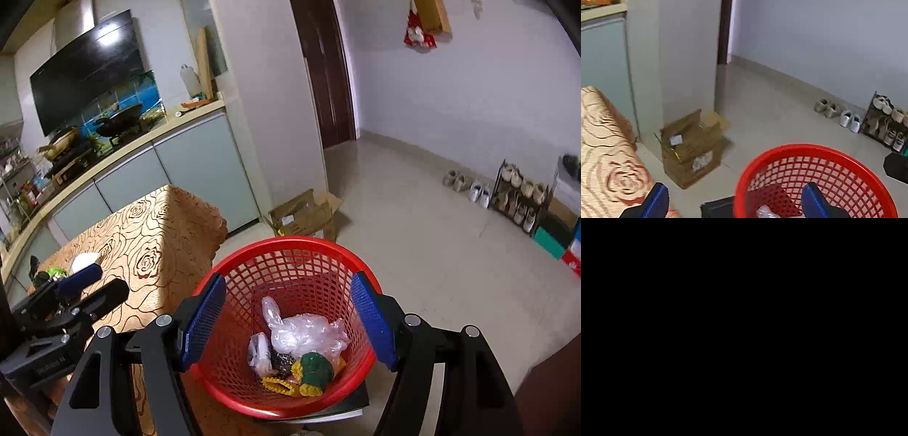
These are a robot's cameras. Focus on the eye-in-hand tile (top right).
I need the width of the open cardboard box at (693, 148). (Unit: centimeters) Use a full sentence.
The open cardboard box at (693, 148) measures 36.8cm across.
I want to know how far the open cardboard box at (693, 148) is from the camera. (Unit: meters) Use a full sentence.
From the viewpoint of this photo, the open cardboard box at (693, 148) is 0.967m away.
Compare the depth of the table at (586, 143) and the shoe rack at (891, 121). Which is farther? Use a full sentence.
Measured from the camera, the farther of the table at (586, 143) and the shoe rack at (891, 121) is the shoe rack.
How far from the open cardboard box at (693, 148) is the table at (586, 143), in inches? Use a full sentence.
The 3D distance between the table at (586, 143) and the open cardboard box at (693, 148) comes to 27.9in.
